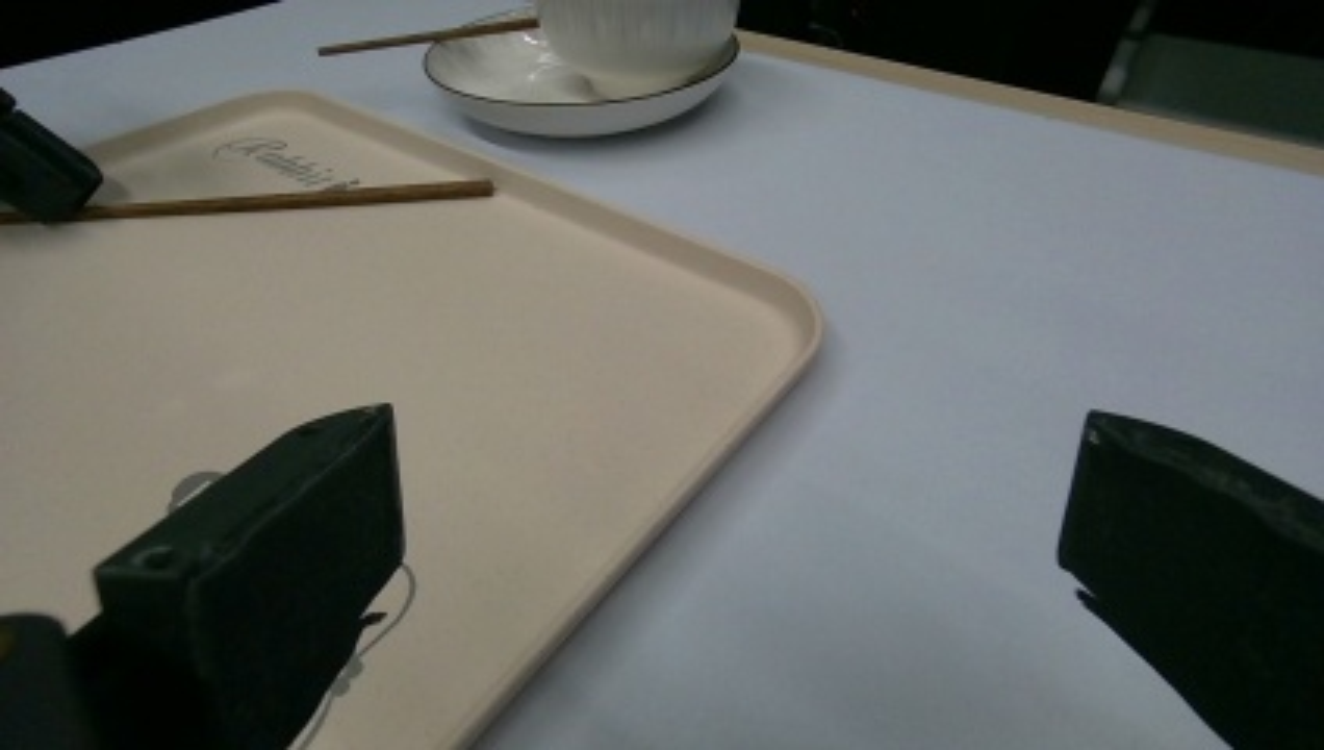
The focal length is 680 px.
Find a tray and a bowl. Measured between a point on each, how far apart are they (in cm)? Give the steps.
Tray: at (582, 351), depth ≈ 24.3 cm
Bowl: at (635, 45), depth ≈ 35.0 cm
Difference in the image plane ≈ 16.3 cm
Depth difference = 35.0 − 24.3 = 10.7 cm
Total distance = √(difference in the image plane² + depth difference²) = √(16.3² + 10.7²) = 19.5 cm
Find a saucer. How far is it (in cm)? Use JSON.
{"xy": [498, 73], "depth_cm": 41.0}
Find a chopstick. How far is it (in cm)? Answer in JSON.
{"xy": [466, 189], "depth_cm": 31.8}
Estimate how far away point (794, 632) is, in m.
0.171
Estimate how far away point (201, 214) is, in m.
0.319
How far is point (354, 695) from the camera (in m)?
0.161
